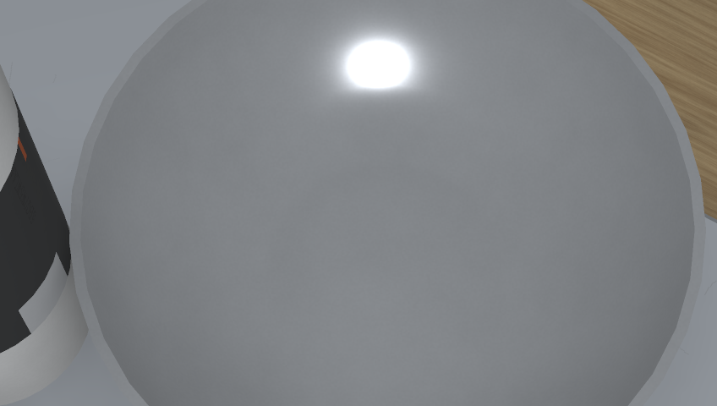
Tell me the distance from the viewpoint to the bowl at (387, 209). 51 centimetres
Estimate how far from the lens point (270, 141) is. 51 centimetres
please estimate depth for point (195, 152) 50 centimetres
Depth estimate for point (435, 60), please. 52 centimetres
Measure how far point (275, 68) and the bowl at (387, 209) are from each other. 5 centimetres
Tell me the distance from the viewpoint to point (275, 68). 51 centimetres
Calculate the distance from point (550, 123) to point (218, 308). 11 centimetres
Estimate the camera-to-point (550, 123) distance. 51 centimetres
